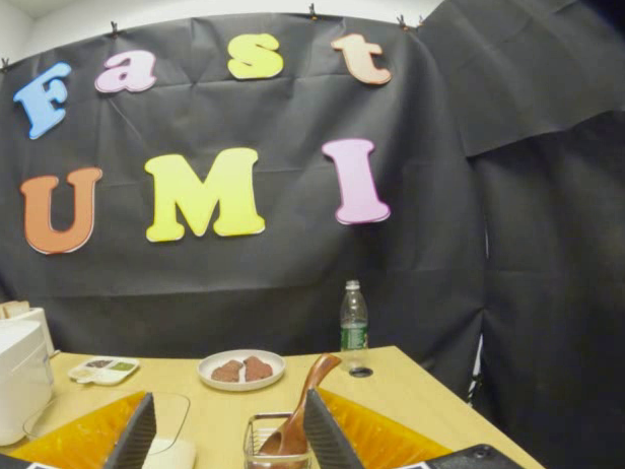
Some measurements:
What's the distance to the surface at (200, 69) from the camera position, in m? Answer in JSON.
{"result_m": 0.949}
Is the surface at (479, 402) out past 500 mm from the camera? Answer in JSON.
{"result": true}
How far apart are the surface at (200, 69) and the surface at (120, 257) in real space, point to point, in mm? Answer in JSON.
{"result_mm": 765}
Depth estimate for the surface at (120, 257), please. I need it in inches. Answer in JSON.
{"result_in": 32.4}
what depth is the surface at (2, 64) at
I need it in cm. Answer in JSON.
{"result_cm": 69.6}
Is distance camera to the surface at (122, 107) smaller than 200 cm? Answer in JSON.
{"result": true}
